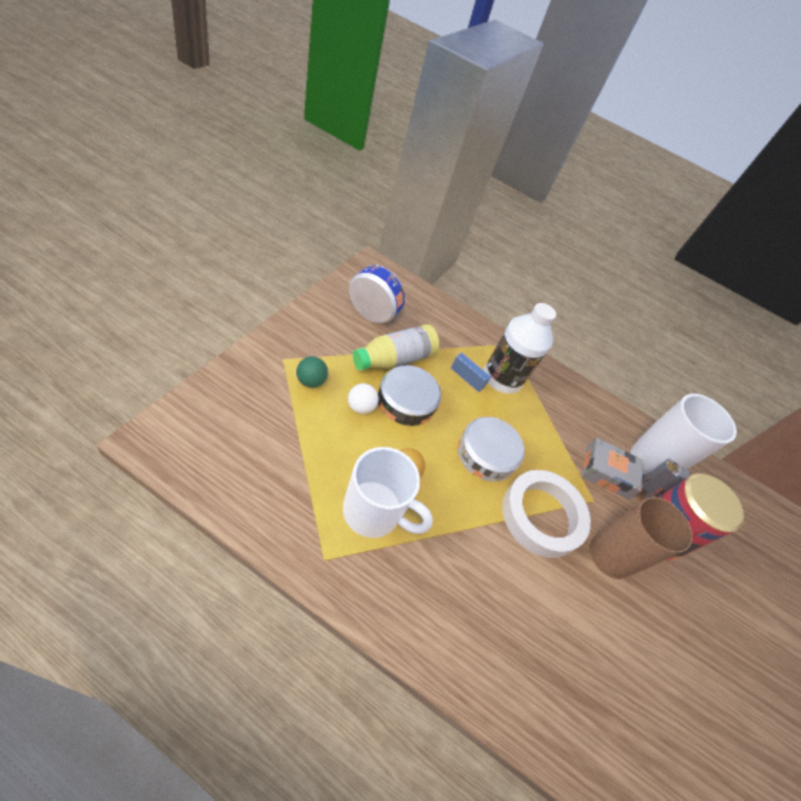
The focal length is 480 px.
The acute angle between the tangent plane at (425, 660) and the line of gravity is 90°.
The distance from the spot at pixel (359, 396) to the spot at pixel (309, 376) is 2.8 in.
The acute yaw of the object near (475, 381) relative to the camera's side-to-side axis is 43°.
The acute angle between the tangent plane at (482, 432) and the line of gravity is 90°.
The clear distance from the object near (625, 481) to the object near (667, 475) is 0.3 in.
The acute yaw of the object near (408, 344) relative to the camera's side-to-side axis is 31°.
